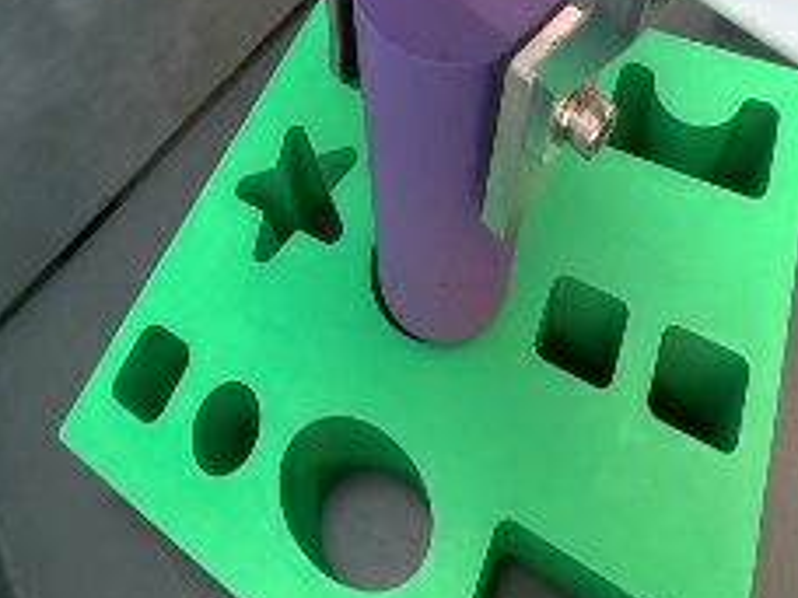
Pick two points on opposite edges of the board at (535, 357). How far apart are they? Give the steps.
Actual size ≈ 23.9 cm
Endpoints: (138, 303), (779, 391)
Size in the image = sqrt((779 - 138)^2 + (391 - 303)^2) = 647 px
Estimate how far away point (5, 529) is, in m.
0.251
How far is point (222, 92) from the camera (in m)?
0.349
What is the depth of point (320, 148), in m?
0.249
